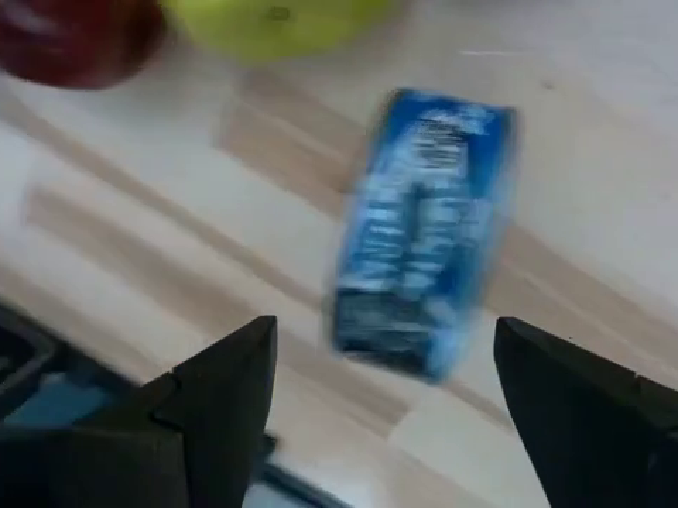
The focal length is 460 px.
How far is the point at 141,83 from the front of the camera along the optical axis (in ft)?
0.614

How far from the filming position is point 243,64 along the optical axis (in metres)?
0.176

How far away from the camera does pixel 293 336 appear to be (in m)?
0.218

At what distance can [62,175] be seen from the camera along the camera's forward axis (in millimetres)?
211

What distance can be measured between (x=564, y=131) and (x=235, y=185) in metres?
0.129

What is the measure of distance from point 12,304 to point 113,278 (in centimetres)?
7.0

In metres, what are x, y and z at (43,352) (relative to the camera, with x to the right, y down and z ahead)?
(-0.150, 0.050, 0.232)

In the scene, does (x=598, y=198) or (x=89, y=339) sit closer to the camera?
(x=598, y=198)

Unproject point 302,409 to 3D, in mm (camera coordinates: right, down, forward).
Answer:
(-18, 79, 233)

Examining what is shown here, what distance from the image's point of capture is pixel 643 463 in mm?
60

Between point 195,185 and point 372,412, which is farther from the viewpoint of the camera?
point 372,412

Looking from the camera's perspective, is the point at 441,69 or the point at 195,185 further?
the point at 195,185

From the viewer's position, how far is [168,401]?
6.5cm

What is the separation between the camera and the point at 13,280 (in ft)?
0.791

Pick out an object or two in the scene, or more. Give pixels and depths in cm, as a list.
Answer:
- blue-labelled can (421,237): 10.1 cm

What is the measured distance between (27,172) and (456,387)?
223 mm

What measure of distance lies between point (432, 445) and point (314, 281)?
102 mm

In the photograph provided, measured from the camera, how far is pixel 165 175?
200 millimetres
